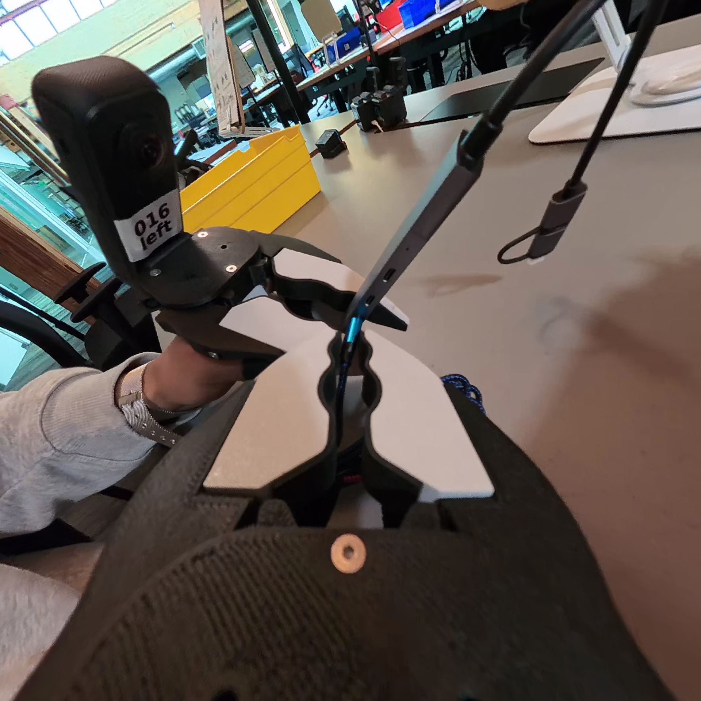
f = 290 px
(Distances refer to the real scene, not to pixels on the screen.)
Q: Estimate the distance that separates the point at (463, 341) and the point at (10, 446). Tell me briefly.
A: Roughly 35.3 centimetres.
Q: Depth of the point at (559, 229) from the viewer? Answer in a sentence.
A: It's 16.1 centimetres away.
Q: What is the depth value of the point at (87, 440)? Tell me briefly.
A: Somewhere near 22.9 centimetres.
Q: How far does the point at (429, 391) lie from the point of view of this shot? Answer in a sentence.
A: It's about 9.3 centimetres away.
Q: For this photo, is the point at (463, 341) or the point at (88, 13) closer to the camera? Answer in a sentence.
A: The point at (463, 341) is nearer the lens.
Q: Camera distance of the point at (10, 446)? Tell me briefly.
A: Depth: 22.7 centimetres.
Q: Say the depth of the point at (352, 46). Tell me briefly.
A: Estimated at 252.7 centimetres.
